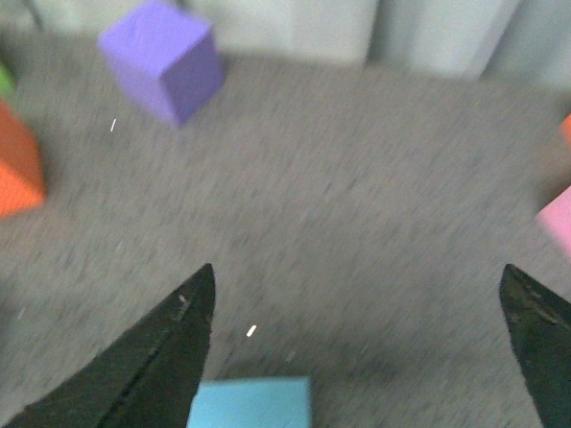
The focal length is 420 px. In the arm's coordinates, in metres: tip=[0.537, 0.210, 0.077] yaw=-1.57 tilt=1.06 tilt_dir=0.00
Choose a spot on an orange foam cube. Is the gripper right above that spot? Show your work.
Orange foam cube: pixel (13, 182)
Going straight down, the gripper lands at: (326, 367)
Error right in the image ≈ -0.207 m
Error up in the image ≈ 0.104 m
Image right, in the arm's axes = (cos(yaw), sin(yaw)) = (cos(-1.57), sin(-1.57)) = (0.001, -1.000)
Image up, in the arm's axes = (-sin(yaw), cos(yaw)) = (1.000, 0.001)
Move = error right × image right + error up × image up = -0.207 × (0.001, -1.000) + 0.104 × (1.000, 0.001) = (0.104, 0.207) m
New position = tip + move = (0.537, 0.210) + (0.104, 0.207) = (0.641, 0.417) m
Length of the move = √(0.104² + 0.207²) = 0.232 m
Lined up (within 0.02 m)? 0.232 ≥ 0.02, so no
